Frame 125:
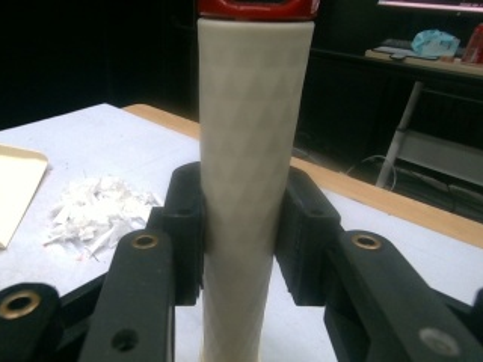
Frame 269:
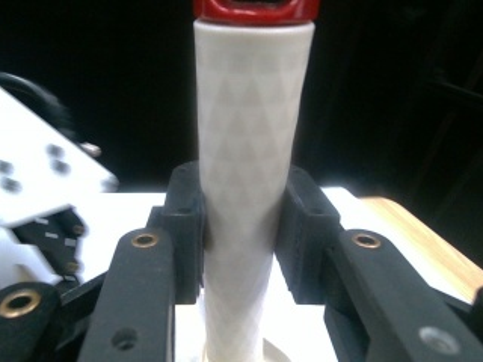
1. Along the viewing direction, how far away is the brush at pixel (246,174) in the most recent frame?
Close to 8.1cm.
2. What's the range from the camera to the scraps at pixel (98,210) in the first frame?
Its depth is about 37.6cm.
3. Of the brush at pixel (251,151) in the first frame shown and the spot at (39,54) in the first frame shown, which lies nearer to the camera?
The brush at pixel (251,151) in the first frame shown sits closer.
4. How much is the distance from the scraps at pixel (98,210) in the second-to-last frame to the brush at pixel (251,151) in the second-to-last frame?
34.7cm or so.
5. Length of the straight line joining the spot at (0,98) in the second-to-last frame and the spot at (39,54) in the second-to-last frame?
Roughly 21.1cm.
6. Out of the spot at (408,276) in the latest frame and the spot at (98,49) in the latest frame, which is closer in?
That would be the spot at (408,276) in the latest frame.
